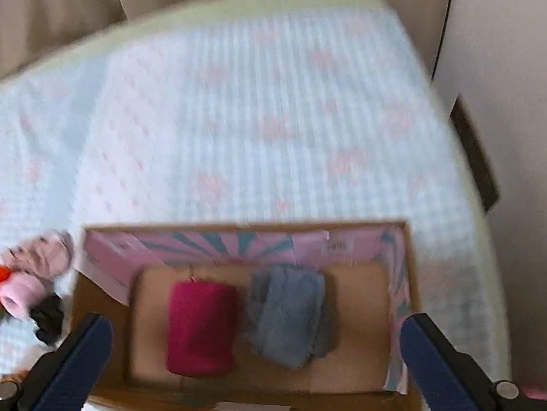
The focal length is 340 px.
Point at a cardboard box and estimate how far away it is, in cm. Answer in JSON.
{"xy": [350, 392], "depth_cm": 28.9}
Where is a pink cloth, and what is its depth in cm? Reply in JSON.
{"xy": [202, 311], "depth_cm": 31.0}
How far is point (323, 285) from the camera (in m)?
0.299
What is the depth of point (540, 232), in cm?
39.1
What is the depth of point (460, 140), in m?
0.642
